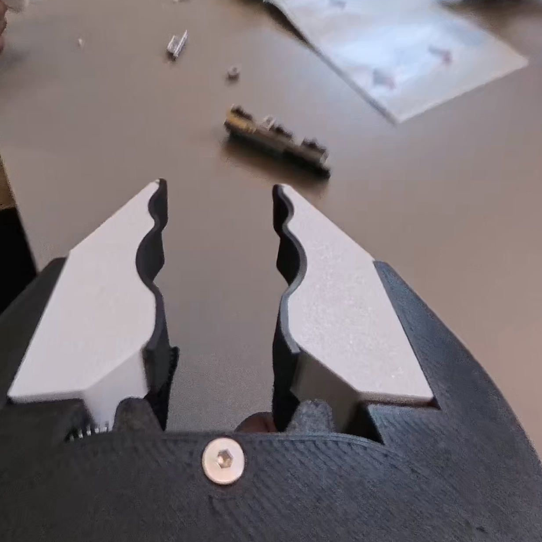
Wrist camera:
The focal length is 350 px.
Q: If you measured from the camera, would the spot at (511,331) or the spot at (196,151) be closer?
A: The spot at (511,331).
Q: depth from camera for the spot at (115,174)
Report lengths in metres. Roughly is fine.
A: 0.23 m.
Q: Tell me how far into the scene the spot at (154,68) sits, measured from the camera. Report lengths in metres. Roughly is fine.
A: 0.27 m.
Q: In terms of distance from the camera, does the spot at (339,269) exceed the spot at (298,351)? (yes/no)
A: Yes.
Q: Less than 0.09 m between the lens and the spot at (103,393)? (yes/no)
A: Yes.
